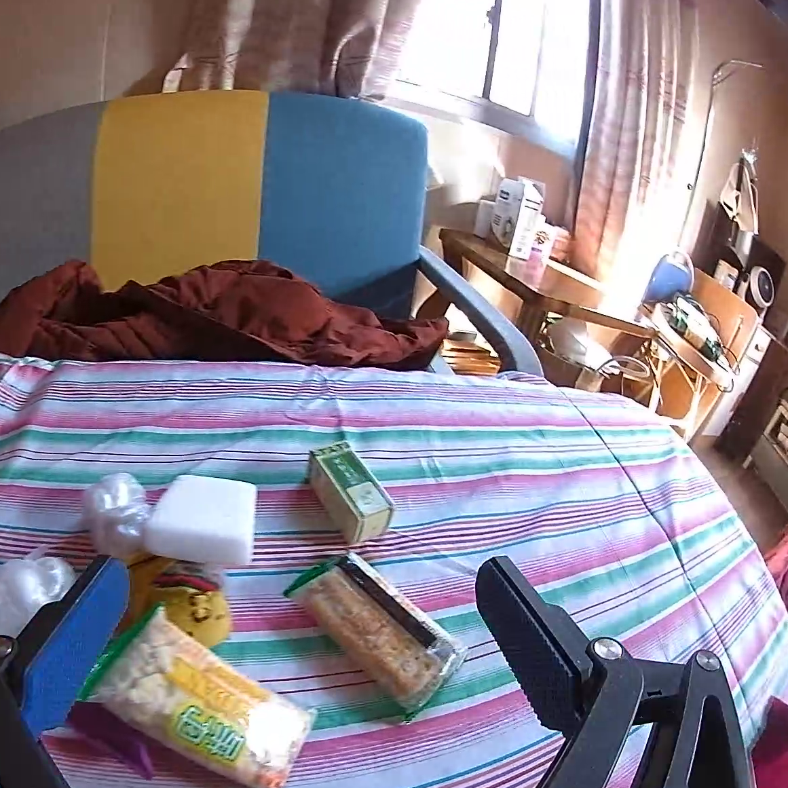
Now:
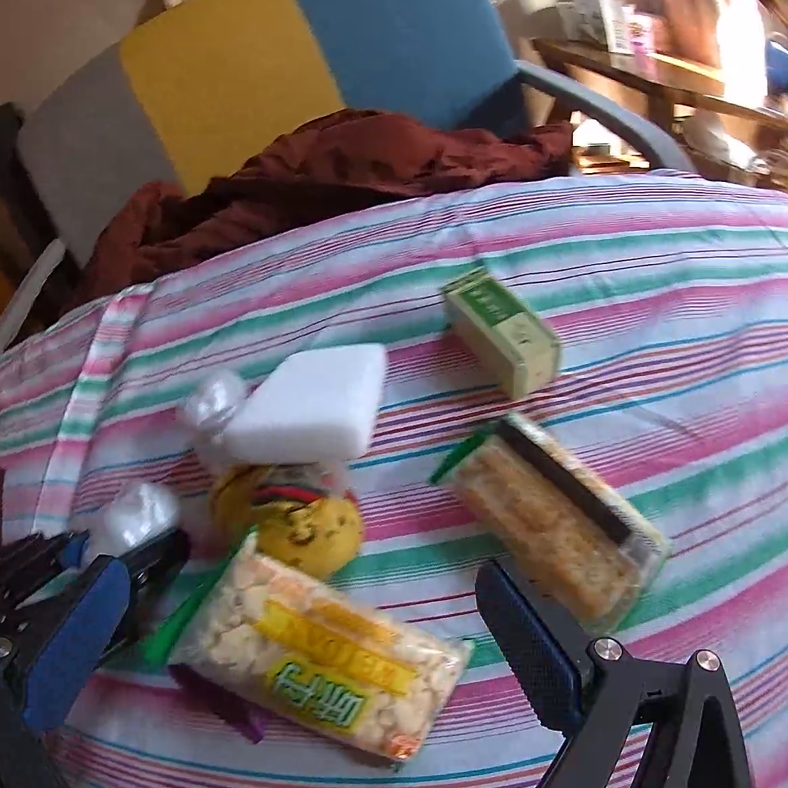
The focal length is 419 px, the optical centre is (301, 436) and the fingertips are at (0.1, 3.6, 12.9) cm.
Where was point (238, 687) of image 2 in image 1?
[146, 725]
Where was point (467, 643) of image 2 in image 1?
[312, 710]
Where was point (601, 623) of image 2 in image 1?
[414, 696]
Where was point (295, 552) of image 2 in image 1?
[192, 627]
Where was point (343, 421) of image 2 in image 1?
[238, 538]
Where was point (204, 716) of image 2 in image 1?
[97, 758]
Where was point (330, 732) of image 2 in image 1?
[216, 765]
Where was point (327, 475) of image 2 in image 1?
[216, 574]
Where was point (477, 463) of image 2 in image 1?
[320, 584]
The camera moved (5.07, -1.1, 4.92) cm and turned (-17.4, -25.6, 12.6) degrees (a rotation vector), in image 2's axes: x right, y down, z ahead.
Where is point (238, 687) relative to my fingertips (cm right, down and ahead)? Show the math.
Same point in image 1: (146, 725)
Lens distortion: too large to triangulate
Depth ≈ 12.6 cm
Right of the camera ≈ -2.2 cm
Down from the camera ≈ 8.8 cm
Offset = (right, down, depth) - fingertips = (-2.2, 8.8, 12.6) - (0.1, 3.6, 12.9) = (-2.3, 5.2, -0.3) cm
If I closed now, would that point be between the fingertips? no
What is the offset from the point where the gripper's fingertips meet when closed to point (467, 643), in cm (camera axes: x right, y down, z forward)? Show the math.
Same point in image 1: (312, 710)
Lens distortion: too large to triangulate
Depth ≈ 14.0 cm
Right of the camera ≈ 6.5 cm
Down from the camera ≈ 8.1 cm
Offset = (right, down, depth) - fingertips = (6.5, 8.1, 14.0) - (0.1, 3.6, 12.9) = (6.4, 4.5, 1.1) cm
If I closed now, would that point be between the fingertips? no
